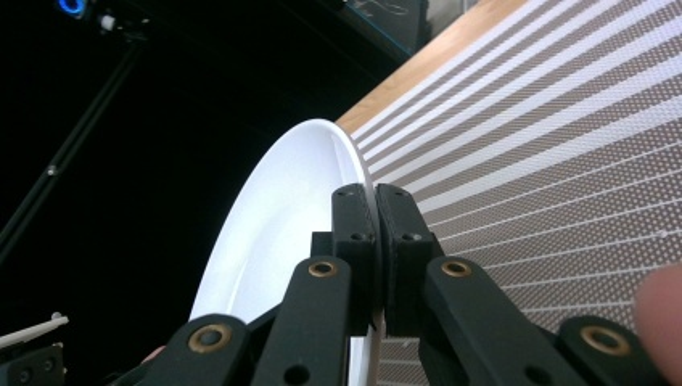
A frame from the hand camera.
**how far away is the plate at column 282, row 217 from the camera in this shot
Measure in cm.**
21.2 centimeters from the camera.

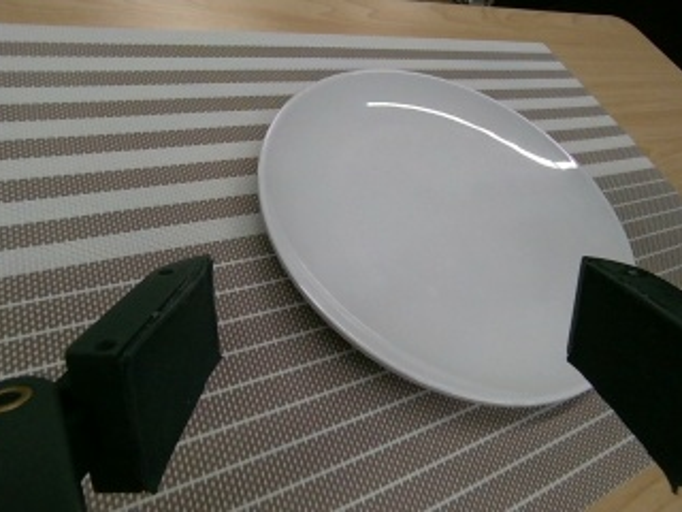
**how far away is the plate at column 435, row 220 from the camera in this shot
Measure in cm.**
24.0 centimeters from the camera.

